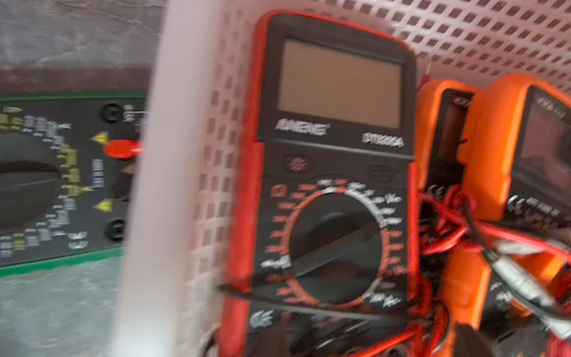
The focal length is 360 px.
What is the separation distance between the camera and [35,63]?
229 mm

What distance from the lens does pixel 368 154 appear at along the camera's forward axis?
6.68 inches

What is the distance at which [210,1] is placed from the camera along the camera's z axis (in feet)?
0.450

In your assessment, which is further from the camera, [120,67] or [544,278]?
[120,67]

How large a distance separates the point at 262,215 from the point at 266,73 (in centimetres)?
5.8

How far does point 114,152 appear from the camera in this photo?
0.674 ft

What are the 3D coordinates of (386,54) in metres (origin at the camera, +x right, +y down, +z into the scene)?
(0.052, -0.060, 0.178)

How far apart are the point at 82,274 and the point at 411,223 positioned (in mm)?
178

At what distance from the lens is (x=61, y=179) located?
0.205 metres

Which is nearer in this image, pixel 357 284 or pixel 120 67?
pixel 357 284

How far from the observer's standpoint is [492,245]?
151 mm

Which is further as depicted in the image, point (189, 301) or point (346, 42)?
point (346, 42)

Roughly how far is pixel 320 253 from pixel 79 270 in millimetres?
143

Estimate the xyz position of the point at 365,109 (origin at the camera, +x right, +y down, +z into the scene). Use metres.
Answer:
(0.039, -0.032, 0.172)

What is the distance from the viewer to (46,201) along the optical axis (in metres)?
0.204

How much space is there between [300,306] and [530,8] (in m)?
0.191

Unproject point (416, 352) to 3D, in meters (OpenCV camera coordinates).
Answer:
(0.056, 0.069, 0.153)

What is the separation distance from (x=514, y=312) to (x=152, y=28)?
250mm

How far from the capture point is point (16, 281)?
8.96 inches

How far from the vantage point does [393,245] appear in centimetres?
16.6

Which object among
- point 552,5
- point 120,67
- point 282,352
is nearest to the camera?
point 282,352

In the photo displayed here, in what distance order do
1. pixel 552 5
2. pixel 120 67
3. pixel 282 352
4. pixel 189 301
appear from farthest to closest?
pixel 120 67 → pixel 552 5 → pixel 189 301 → pixel 282 352

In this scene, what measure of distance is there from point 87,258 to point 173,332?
0.306 ft
